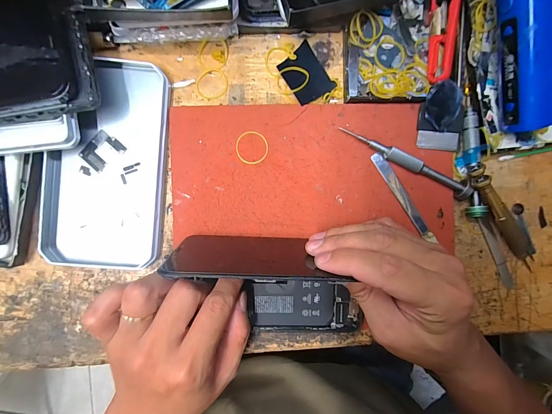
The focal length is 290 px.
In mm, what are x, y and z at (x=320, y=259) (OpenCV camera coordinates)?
(30, 35, 191)

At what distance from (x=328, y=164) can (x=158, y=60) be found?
7.03 inches

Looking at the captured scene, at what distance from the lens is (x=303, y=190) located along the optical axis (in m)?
0.264

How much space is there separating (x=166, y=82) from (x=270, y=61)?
0.306ft

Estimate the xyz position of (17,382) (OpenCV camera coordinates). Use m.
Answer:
(-0.801, 0.547, 0.904)

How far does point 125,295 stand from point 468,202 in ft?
0.972

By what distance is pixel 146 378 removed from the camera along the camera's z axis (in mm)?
187

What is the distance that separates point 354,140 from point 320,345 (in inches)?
7.50

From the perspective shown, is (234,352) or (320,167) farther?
(320,167)

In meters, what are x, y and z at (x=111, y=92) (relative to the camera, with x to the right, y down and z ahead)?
(-0.145, -0.101, 0.266)

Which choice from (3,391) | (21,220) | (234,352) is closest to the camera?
(234,352)

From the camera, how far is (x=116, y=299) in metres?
0.195

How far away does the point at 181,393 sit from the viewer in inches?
7.47

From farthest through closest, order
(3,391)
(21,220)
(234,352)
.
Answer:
(3,391), (21,220), (234,352)

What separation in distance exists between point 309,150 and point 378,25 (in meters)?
0.125

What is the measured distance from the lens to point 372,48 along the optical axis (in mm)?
268

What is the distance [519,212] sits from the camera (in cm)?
26.9

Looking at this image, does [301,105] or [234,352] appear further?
[301,105]

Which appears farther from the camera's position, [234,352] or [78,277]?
[78,277]

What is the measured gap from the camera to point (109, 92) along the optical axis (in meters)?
0.266

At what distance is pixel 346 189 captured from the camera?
26.4 centimetres

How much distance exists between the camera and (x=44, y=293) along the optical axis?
26.1cm

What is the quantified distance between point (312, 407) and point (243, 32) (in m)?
0.363
